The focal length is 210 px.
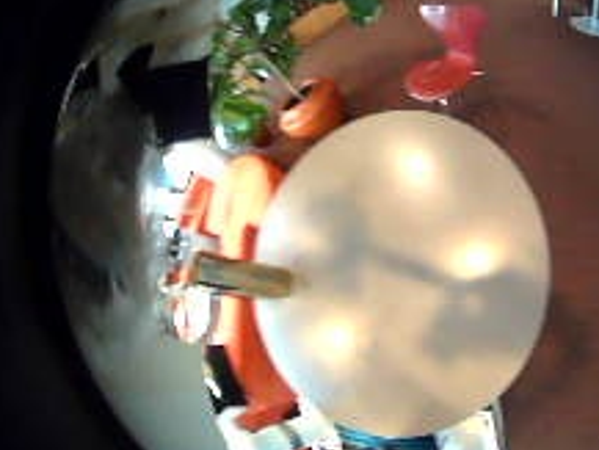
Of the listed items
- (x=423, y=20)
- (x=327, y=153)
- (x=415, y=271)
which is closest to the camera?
(x=415, y=271)

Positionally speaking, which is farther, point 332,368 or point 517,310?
point 332,368

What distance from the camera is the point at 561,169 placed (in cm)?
44.1

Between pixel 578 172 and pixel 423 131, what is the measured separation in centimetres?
108.6

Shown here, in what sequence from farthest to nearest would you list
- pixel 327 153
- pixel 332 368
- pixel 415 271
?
1. pixel 327 153
2. pixel 332 368
3. pixel 415 271

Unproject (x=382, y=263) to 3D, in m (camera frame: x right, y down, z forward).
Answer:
(0.174, 0.090, 0.438)

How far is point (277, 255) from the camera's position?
29.83 inches

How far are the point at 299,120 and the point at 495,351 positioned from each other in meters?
1.96

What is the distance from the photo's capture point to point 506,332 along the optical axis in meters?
0.21

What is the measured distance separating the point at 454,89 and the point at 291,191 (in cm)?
95.1

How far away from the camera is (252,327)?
1.21 m

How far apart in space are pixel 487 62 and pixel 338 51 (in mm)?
2928

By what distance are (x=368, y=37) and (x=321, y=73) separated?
1.01 metres

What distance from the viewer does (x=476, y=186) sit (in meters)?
0.30

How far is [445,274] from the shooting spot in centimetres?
32.0

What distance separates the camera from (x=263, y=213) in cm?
172.4

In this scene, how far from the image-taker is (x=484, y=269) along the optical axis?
0.859 ft

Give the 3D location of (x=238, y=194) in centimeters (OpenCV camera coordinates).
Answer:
(-61.9, -28.0, 223.9)

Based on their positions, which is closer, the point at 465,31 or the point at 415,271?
the point at 415,271

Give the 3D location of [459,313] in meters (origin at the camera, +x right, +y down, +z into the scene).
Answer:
(0.261, 0.176, 0.284)

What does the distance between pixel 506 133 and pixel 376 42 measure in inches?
106.18

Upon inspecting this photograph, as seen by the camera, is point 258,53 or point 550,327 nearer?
point 550,327

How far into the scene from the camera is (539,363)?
0.42 m
